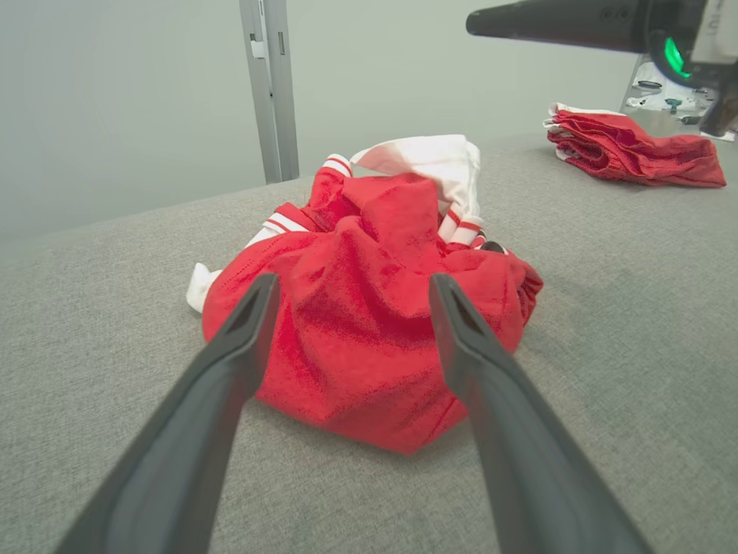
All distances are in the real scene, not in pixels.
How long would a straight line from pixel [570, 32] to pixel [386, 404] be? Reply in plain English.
Measured point to point, pixel [570, 32] and pixel [386, 404] are 168 millimetres apart.

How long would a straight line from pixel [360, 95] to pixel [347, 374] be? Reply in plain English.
Measured point to point, pixel [360, 95] and pixel [347, 374] are 696 millimetres apart.

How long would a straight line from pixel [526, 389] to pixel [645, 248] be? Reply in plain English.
Measured point to point, pixel [526, 389] and pixel [645, 248] are 326 millimetres apart.

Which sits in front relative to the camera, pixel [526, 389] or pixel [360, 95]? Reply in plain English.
In the depth comparison of pixel [526, 389] and pixel [360, 95], the closer one is pixel [526, 389].

